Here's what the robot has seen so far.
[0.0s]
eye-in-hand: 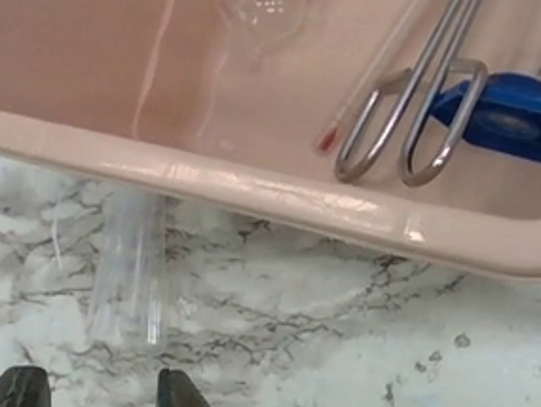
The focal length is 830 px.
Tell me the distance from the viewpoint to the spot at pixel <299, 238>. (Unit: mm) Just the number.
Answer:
367
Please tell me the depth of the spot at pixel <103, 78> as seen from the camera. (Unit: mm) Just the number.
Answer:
331
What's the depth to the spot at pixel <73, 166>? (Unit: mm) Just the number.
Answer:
242
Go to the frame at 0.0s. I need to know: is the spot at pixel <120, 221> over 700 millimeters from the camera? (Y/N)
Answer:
N.
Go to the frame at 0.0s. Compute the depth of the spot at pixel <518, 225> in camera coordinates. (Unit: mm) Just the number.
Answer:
197
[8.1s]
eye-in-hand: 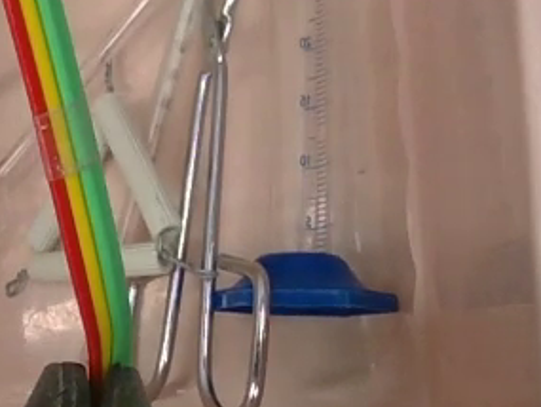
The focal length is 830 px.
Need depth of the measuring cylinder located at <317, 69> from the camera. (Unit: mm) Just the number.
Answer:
281
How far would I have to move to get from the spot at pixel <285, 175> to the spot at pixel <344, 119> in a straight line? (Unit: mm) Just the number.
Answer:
26
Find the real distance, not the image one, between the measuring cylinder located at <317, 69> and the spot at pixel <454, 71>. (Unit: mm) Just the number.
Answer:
92
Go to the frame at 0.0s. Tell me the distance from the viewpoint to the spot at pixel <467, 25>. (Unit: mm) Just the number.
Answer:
332
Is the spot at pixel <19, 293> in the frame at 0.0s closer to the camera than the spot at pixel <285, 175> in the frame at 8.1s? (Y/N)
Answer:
N.
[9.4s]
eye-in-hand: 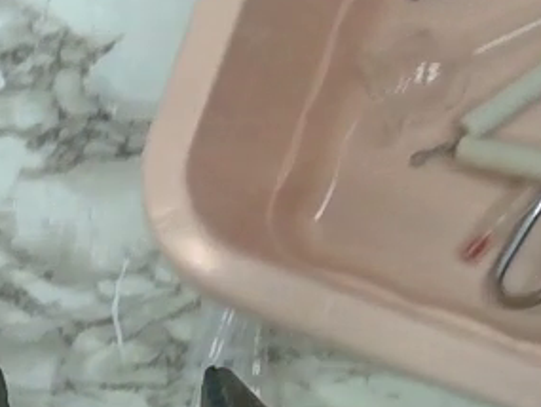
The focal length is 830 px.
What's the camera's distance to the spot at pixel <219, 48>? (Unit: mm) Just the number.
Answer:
195
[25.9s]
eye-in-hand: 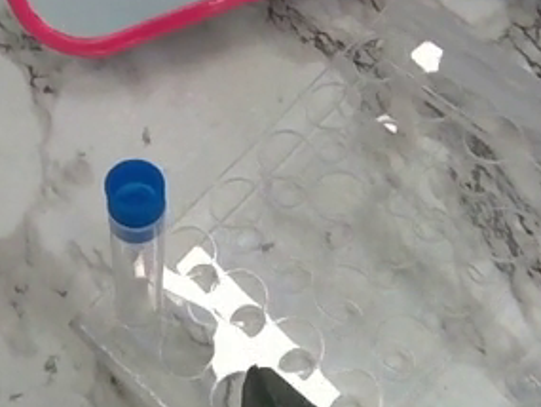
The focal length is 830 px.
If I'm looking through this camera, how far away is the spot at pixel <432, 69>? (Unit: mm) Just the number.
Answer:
275
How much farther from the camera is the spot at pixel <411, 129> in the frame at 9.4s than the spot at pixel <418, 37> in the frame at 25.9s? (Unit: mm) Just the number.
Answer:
51
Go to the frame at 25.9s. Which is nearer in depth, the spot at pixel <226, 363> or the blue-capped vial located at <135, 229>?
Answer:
blue-capped vial located at <135, 229>
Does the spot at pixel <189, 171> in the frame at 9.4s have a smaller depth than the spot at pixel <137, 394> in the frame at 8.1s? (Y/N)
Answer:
N.
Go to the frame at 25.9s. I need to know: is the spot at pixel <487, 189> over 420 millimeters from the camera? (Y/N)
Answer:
N.
